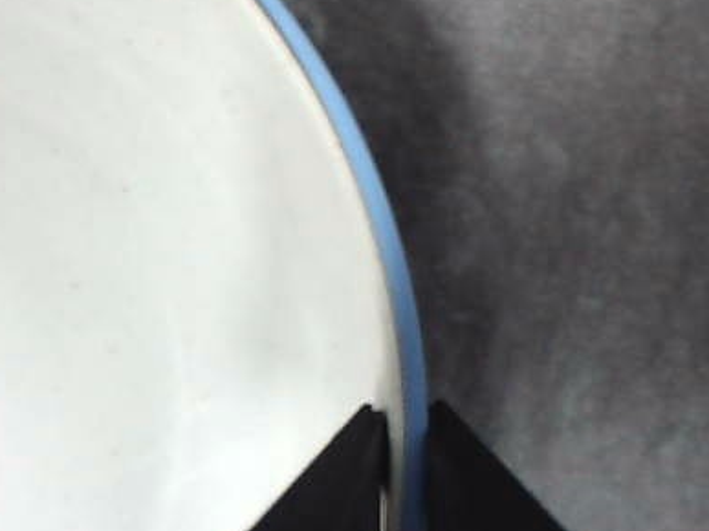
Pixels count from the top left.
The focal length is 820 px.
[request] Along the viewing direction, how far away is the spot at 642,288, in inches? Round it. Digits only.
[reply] 5
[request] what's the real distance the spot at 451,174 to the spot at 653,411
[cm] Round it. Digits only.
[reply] 5
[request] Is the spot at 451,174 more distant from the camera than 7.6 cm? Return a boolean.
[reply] True
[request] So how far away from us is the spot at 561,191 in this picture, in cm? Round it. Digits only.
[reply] 13
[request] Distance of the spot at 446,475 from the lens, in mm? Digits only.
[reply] 100
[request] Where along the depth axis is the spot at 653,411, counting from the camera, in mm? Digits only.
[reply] 132
